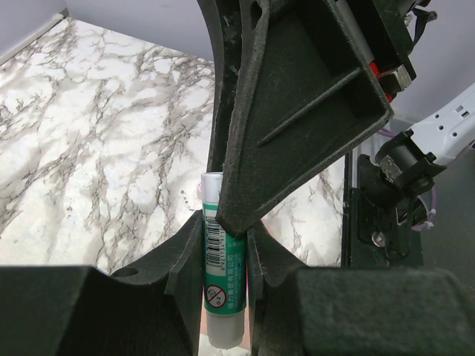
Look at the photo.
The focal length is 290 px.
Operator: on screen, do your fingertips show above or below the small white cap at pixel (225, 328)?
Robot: above
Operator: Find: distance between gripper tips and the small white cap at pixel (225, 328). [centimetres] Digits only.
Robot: 5
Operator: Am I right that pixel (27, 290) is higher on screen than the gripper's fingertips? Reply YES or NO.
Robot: NO
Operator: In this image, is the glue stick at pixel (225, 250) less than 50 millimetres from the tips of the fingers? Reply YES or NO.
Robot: YES
